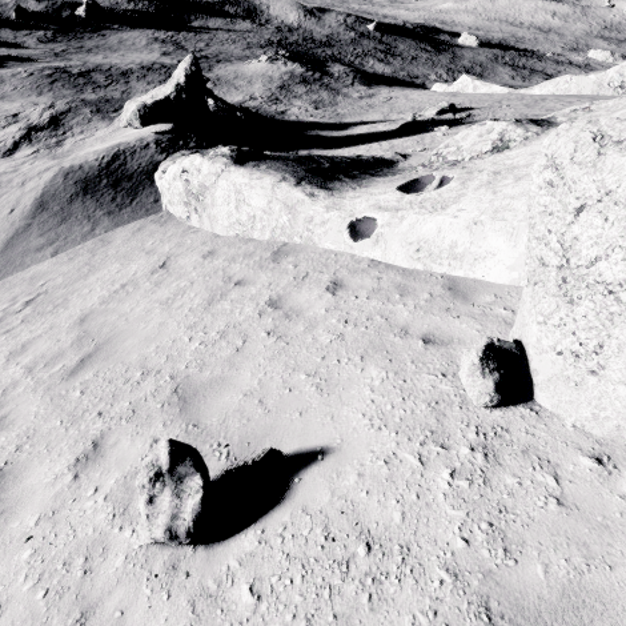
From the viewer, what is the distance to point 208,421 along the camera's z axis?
17.0 ft

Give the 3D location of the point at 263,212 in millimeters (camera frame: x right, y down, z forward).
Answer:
(-1221, -2533, 10429)

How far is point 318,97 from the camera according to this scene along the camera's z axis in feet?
130

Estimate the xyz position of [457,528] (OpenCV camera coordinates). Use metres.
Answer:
(1.07, 1.55, 3.26)

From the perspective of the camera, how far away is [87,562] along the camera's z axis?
13.2ft

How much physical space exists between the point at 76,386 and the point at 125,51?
73.1 m

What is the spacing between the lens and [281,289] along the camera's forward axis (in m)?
7.67

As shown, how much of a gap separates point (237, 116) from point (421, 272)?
20.1 metres

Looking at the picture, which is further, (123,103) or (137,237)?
(123,103)

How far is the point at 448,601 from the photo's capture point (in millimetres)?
2894

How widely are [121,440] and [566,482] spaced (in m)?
4.64

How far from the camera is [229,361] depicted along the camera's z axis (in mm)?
6150

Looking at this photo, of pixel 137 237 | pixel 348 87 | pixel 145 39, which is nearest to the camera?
pixel 137 237

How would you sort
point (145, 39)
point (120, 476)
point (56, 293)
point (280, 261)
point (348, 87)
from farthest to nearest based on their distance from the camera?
1. point (145, 39)
2. point (348, 87)
3. point (56, 293)
4. point (280, 261)
5. point (120, 476)

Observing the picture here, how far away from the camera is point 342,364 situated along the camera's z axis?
536 centimetres

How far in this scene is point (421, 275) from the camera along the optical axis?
6936 mm

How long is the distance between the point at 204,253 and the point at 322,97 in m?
35.4

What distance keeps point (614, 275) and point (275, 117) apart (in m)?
31.0

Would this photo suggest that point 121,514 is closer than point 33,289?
Yes

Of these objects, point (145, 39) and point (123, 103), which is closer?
point (123, 103)

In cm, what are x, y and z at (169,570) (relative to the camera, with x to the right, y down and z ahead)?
(-113, 202, 371)

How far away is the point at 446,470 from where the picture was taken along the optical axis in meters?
3.68

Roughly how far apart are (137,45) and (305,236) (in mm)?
75389
